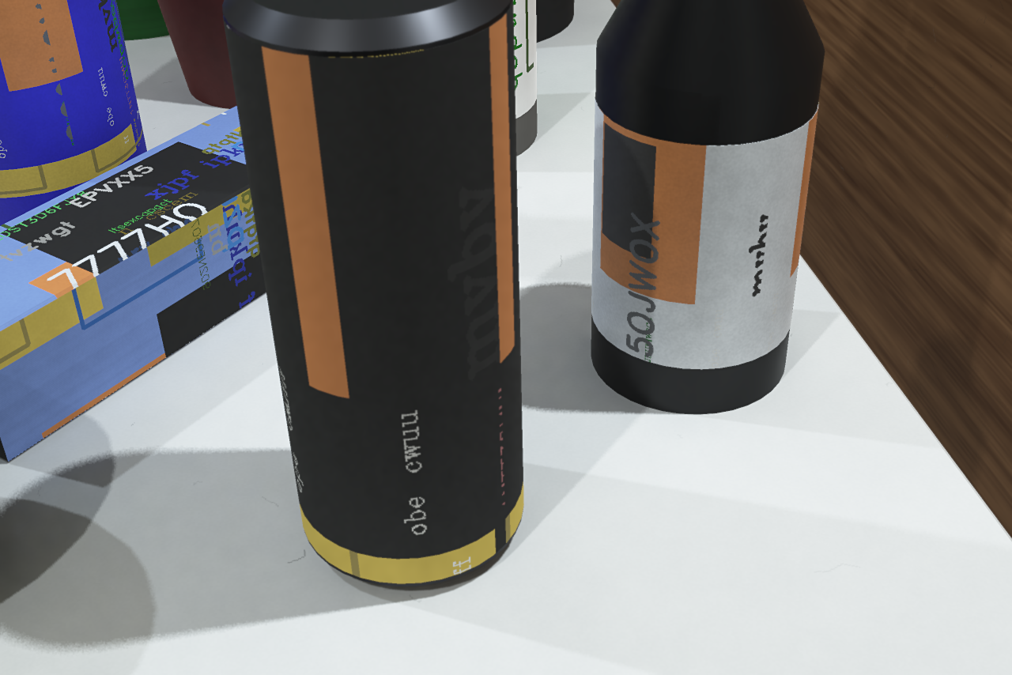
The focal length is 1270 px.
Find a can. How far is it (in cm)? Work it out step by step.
Pixel: (390, 270)
Edge pixels: (266, 294), (518, 288)
Apparent span = √((518 − 266)² + (294 − 288)²) = 252 px
Real span ≈ 5.1 cm
Distance from the camera = focal length × real span / apparent span = 1270 × 5.1 / 252 = 25.7 cm
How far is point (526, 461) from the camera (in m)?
0.325
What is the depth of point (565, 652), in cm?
27.3
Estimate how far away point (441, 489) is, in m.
0.270
